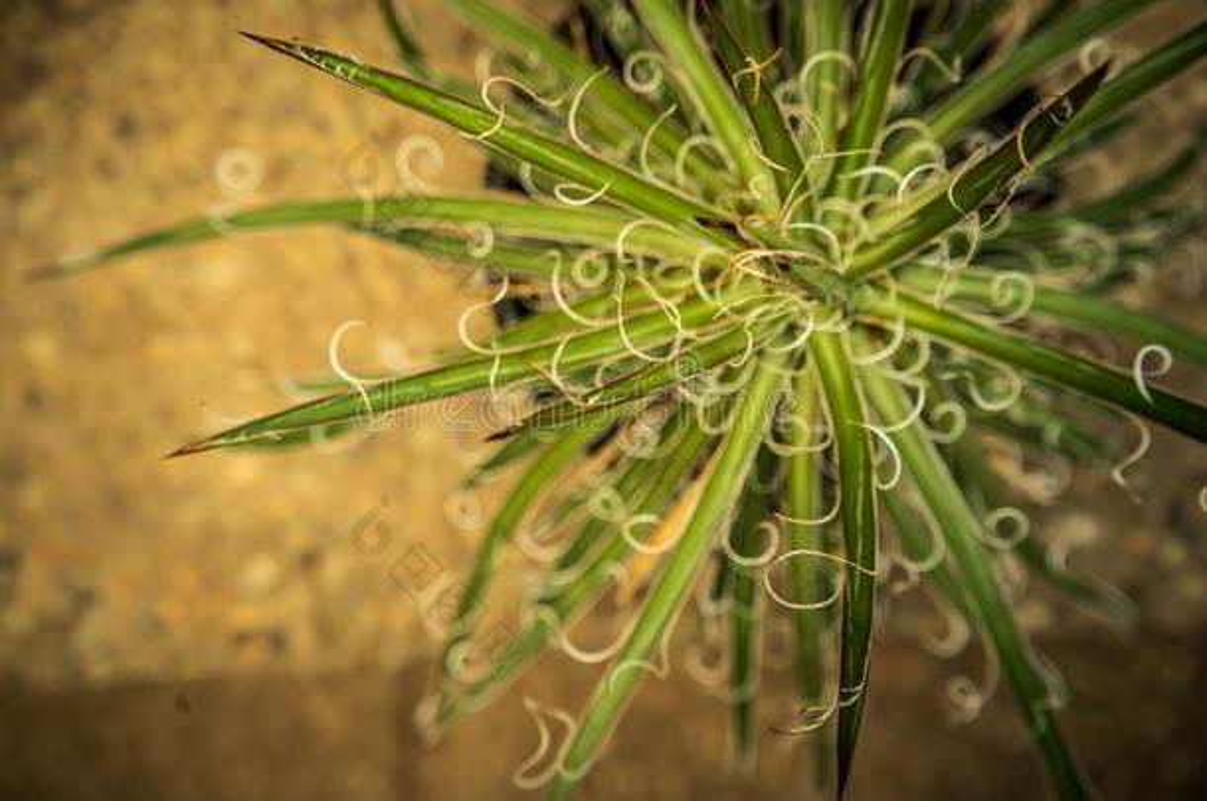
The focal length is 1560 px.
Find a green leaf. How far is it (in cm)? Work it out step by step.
Pixel: (404, 214)
Opposite edges: (30, 273), (695, 238)
Size in pixels = sqrt((695 - 30)**2 + (273 - 238)**2) = 666 px
Actual size ~ 10.8 cm
Depth = focal length * actual size / size in pixels = 1560 * 10.8 / 666 = 25.3 cm
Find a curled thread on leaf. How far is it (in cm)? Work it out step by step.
Pixel: (349, 376)
Opposite edges: (335, 331), (374, 430)
Size in pixels = sqrt((374 - 335)**2 + (430 - 331)**2) = 106 px
Actual size ~ 1.6 cm
Depth = focal length * actual size / size in pixels = 1560 * 1.6 / 106 = 23.5 cm
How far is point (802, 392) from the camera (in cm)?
24.6
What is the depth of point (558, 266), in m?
0.261
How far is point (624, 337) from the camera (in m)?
0.228
